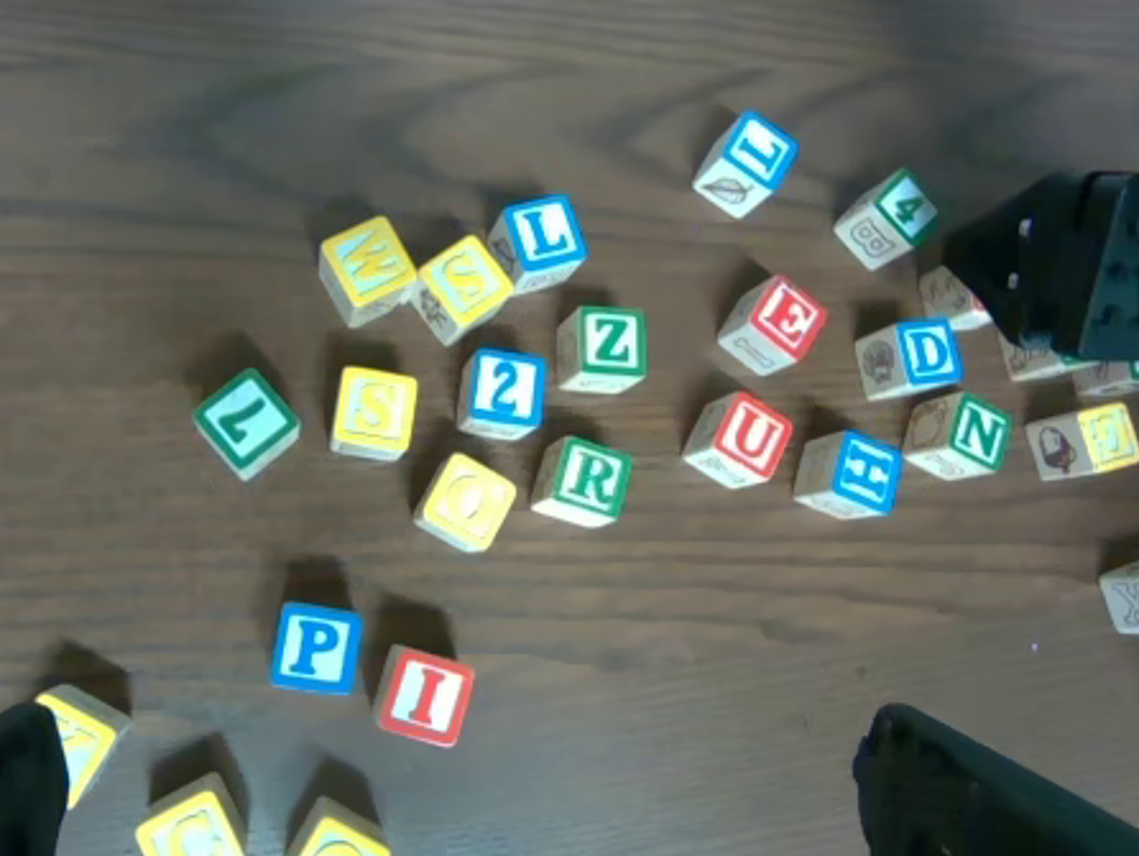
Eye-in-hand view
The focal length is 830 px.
**Not the length, the width: how wide is the cube at x=744, y=167?
A: 93 millimeters B: 35 millimeters C: 57 millimeters D: 151 millimeters**
B

**I'd like to know the width of the blue block at x=320, y=629.
A: 30 millimeters B: 53 millimeters C: 17 millimeters D: 93 millimeters**
A

**How far is the blue block at x=320, y=629 from where the picture was taken?
A: 621 millimeters B: 311 millimeters**
B

